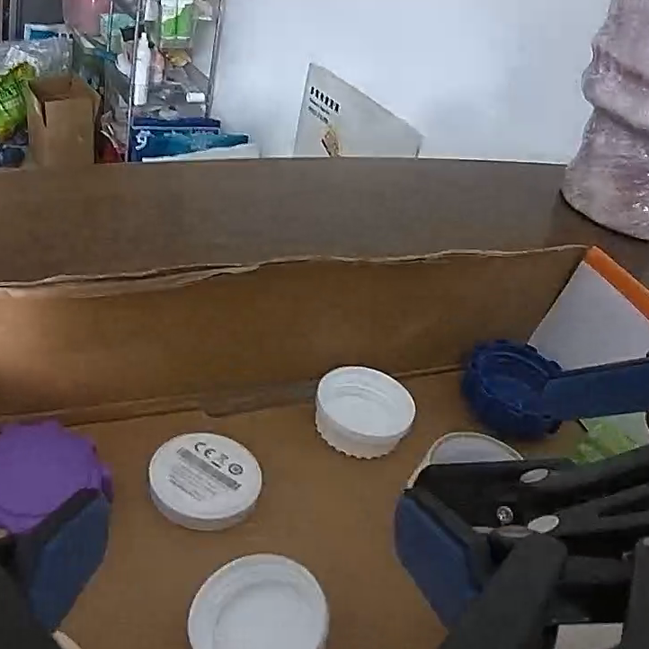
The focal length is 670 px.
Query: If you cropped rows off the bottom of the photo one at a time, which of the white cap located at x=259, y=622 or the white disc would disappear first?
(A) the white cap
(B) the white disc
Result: A
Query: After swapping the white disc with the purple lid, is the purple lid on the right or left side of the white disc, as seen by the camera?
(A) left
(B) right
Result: B
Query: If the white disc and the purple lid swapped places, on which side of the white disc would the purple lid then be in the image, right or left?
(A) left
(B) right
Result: B
